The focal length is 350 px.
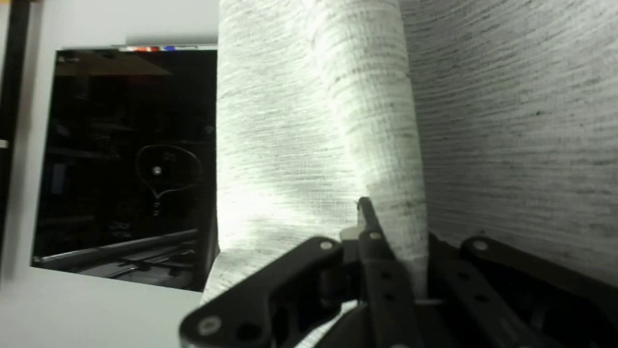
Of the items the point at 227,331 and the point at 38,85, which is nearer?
the point at 227,331

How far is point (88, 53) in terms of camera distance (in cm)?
150.6

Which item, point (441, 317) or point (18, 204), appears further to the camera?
point (18, 204)

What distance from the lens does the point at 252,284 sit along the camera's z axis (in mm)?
102

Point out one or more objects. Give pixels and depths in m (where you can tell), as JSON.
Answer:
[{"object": "black glossy panel", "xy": [125, 159], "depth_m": 1.409}, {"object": "curtain", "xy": [285, 120]}]

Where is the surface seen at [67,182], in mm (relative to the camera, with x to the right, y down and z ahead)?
(-1000, 34, 1460)

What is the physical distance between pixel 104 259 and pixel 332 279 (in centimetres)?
153.4

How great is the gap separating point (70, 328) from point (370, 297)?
1719 mm

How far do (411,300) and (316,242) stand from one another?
40mm

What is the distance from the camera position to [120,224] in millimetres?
1386

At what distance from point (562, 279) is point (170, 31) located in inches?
63.01

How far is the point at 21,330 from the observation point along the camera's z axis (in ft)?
4.724

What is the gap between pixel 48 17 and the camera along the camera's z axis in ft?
5.248

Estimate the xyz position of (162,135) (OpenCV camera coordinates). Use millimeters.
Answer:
(-576, -155, 1385)

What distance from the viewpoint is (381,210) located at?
125 mm

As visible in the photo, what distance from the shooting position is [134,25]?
1.484 meters

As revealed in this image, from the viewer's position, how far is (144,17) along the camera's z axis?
4.840ft
